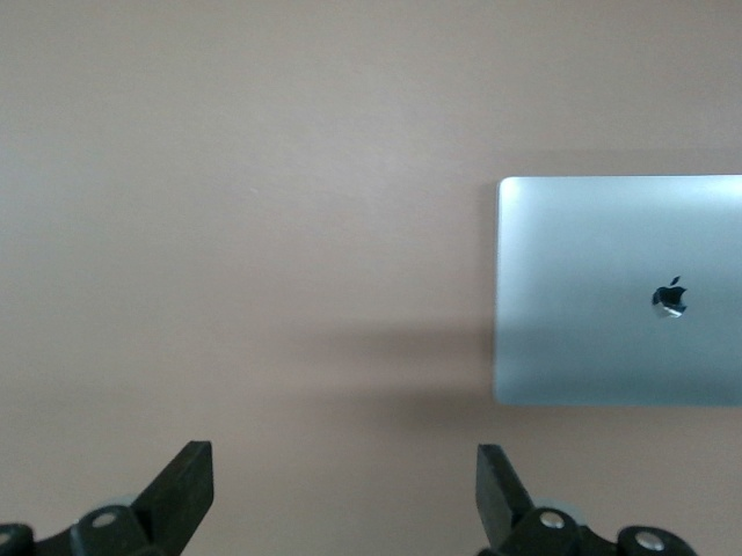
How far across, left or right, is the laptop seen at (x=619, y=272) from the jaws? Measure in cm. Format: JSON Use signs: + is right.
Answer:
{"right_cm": 23.0}
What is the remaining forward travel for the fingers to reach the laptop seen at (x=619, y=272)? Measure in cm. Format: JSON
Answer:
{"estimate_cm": 24.3}
